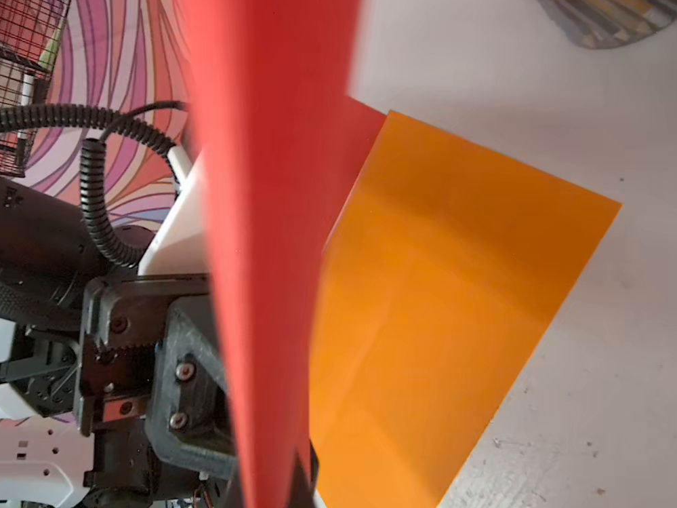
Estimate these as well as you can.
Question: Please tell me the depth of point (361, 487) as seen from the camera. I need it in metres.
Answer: 0.380 metres

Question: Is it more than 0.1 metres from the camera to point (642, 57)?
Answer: yes

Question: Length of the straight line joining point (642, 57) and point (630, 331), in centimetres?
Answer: 14.5 centimetres

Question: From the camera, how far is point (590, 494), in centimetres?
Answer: 26.8 centimetres

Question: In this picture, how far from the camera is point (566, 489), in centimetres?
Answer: 27.7 centimetres

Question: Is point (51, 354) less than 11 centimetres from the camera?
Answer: no

